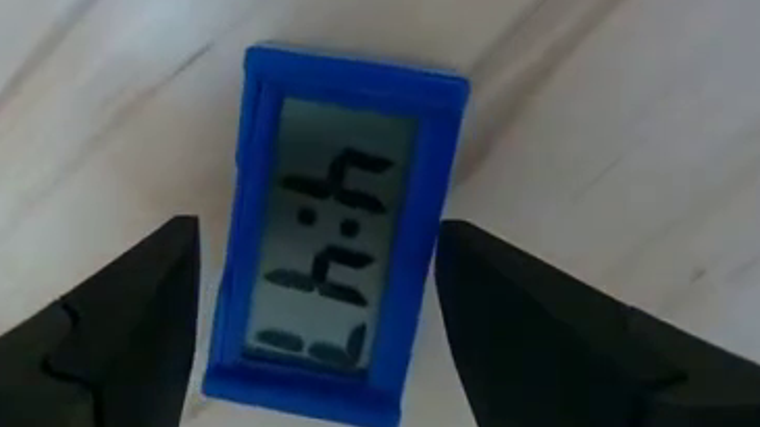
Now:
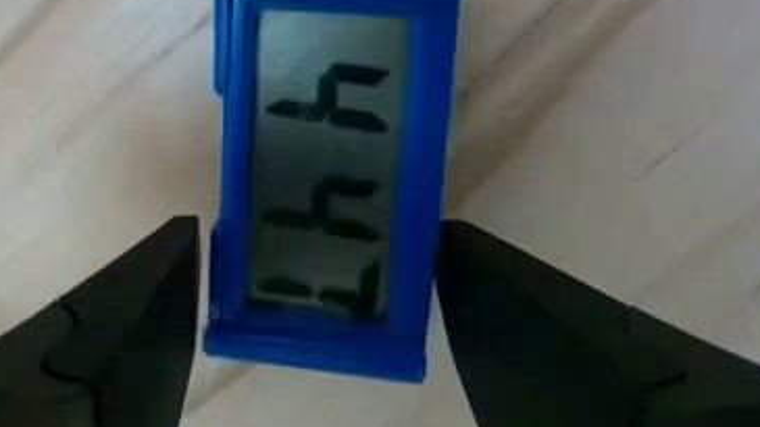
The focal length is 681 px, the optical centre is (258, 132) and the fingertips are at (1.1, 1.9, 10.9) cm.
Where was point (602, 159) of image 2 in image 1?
[553, 173]
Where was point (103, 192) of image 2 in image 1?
[100, 222]
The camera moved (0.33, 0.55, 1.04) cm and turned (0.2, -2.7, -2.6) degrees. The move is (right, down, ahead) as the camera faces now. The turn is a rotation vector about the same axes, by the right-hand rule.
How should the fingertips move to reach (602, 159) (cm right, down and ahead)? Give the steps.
Match in image 1: (553, 173)
Lens distortion: small
With the camera's turn undone = (553, 173) rotated by (-0.2, 2.7, 2.6) degrees = (590, 191)
Shift in y = 191 - 159 = 32 px
Pixels from centre = 191 - 132 = 59 px
Depth = (focal length × move down - pixels from centre × move ahead) / shift = (681 × 0.55 - 59 × 1.04) / 32 = (374.55 - 61.36) / 32 = 313.19 / 32 = 9.8 cm
Right of the camera = (x - centre x) × depth / focal length = (602 - 258) × 9.8 / 681 = 5.0 cm
Down from the camera = (y - centre y) × depth / focal length = (159 - 132) × 9.8 / 681 = 0.4 cm
From the fingertips = (right, down, depth) - fingertips = (5.0, 0.4, 9.8) - (1.1, 1.9, 10.9) = (3.9, -1.5, -1.1) cm
Between the fingers? maybe
